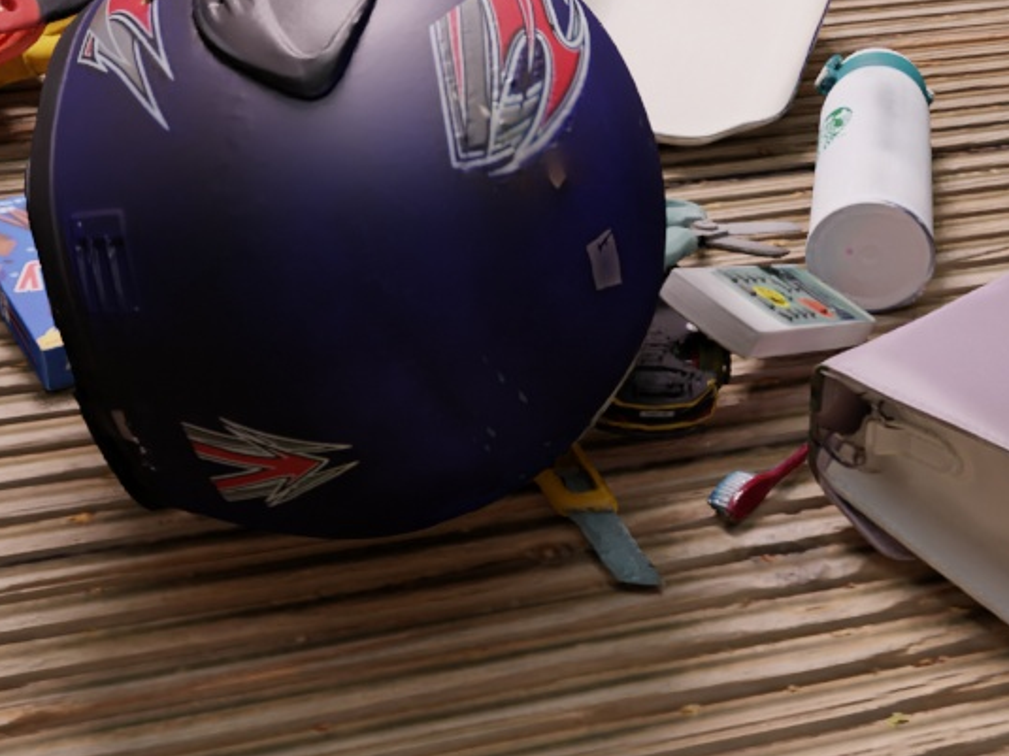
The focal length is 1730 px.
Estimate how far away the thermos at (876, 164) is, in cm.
98.9
